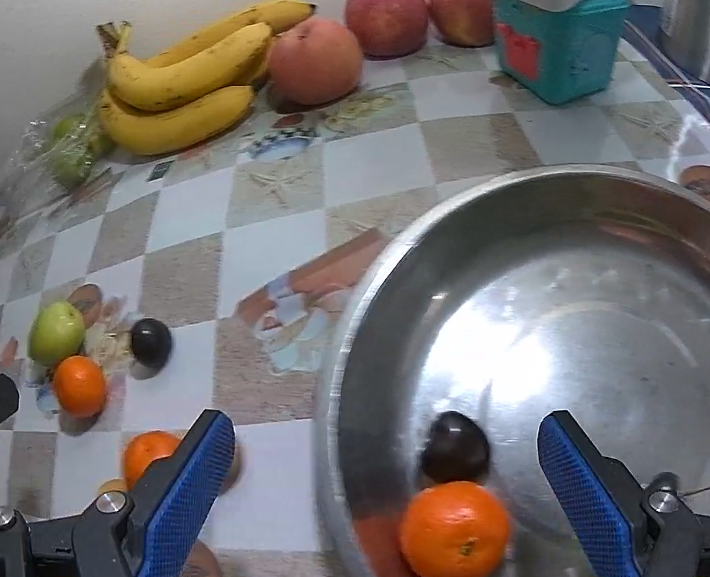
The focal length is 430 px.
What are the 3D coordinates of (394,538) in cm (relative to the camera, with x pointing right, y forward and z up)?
(1.4, 14.1, -9.6)

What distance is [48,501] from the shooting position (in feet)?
0.65

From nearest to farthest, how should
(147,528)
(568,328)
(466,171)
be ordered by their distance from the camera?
(147,528) < (568,328) < (466,171)

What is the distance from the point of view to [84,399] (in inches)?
8.08

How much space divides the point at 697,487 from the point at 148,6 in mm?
587

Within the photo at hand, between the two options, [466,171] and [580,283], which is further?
[466,171]

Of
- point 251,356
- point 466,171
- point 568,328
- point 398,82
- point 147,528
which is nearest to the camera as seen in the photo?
point 147,528

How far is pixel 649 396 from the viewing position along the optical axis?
153 millimetres

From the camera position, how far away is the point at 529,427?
0.16 metres

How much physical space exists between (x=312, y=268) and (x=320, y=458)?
0.11m

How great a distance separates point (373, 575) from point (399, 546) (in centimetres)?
2.1

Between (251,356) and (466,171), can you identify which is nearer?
(251,356)

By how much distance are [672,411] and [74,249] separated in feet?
1.42

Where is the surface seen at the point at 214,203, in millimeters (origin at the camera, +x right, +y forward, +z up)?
(-99, 281, 60)

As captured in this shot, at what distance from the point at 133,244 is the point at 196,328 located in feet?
0.35

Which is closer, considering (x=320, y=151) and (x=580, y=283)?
(x=580, y=283)

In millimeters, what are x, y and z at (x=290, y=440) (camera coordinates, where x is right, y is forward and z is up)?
(-31, 188, -71)

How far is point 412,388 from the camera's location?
18.2 centimetres

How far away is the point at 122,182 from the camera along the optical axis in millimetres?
337

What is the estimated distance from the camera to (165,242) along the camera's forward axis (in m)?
0.28

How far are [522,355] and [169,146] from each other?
0.32 meters

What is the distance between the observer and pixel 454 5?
0.947ft

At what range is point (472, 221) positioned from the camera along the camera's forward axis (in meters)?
0.19
